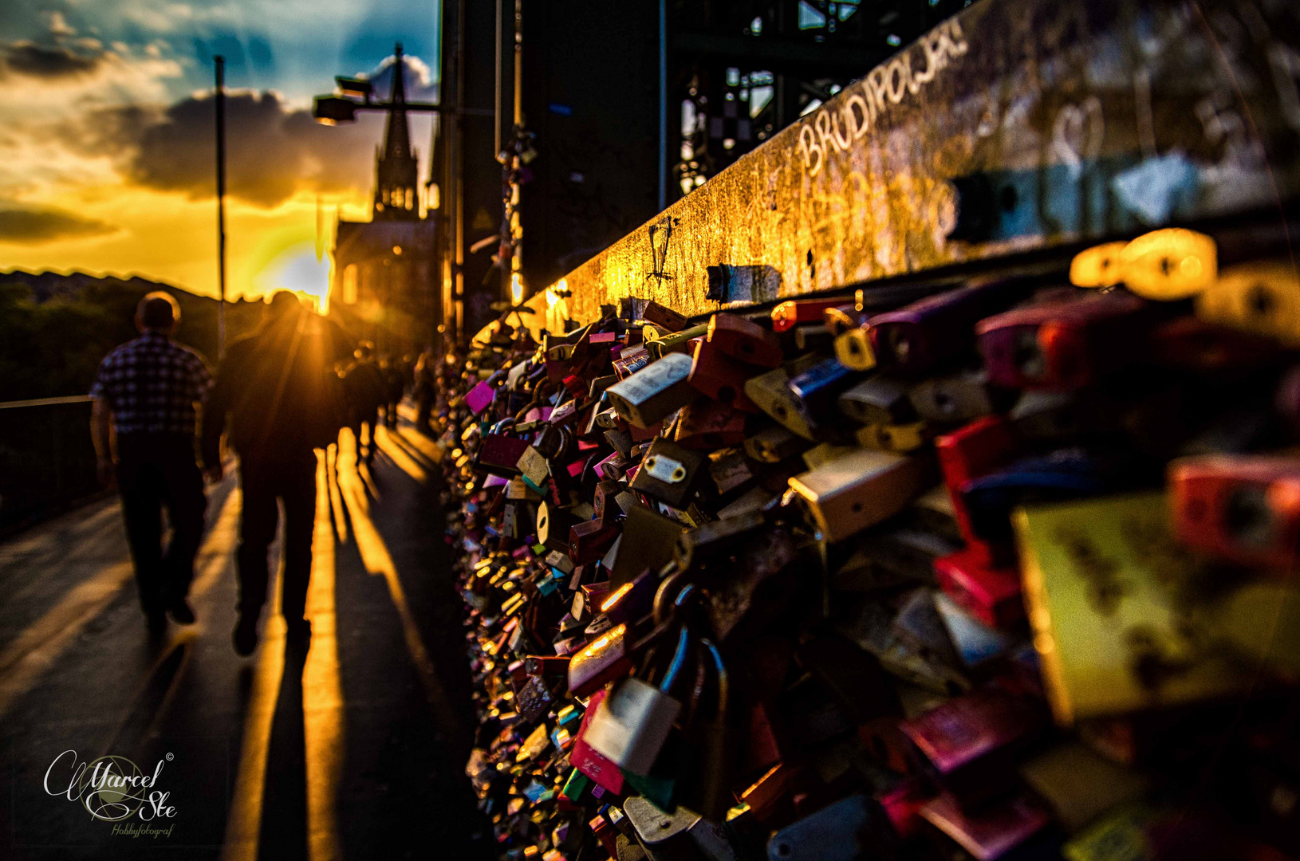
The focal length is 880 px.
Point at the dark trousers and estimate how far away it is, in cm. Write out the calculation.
Position in the image: (143, 512)
Edge pixels: (156, 434), (161, 611)
Span in the image = sqrt((161 - 156)^2 + (611 - 434)^2) = 177 px
True span: about 88.5 cm
Depth = focal length * true span / span in the image = 880 * 88.5 / 177 = 440.0 cm
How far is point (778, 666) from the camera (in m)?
1.481
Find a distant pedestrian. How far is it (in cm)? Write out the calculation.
Position in the image: (276, 450)
Edge pixels: (250, 652), (284, 291)
Span in the image = sqrt((284 - 250)^2 + (652 - 291)^2) = 363 px
True span: about 173.1 cm
Depth = focal length * true span / span in the image = 880 * 173.1 / 363 = 419.6 cm
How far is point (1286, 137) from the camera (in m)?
0.990
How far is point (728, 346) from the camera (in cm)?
160.7
